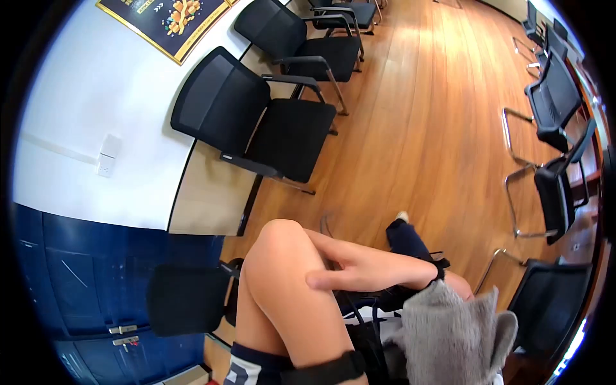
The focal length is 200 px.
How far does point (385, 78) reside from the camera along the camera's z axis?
1.385 m

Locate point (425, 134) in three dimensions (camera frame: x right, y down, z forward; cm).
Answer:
(81.9, -45.2, 124.7)

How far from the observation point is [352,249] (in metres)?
0.199

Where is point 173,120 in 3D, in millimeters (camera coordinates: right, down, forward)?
(-634, -334, 675)

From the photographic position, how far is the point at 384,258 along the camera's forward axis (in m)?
0.188

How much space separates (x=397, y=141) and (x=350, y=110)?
464 millimetres

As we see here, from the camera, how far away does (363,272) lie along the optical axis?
0.178 metres

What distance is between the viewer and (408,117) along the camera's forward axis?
131.8 cm

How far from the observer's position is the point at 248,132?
1.142m

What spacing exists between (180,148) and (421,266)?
1111mm

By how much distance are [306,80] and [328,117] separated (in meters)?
0.245

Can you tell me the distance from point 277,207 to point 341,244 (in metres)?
1.314

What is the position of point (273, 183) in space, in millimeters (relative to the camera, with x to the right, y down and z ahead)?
(-321, -89, 1503)

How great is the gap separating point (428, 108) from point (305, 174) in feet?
3.710

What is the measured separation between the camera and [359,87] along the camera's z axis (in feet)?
4.807

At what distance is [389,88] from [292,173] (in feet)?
3.651

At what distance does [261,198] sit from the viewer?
5.040 feet

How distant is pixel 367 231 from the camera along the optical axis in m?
1.289
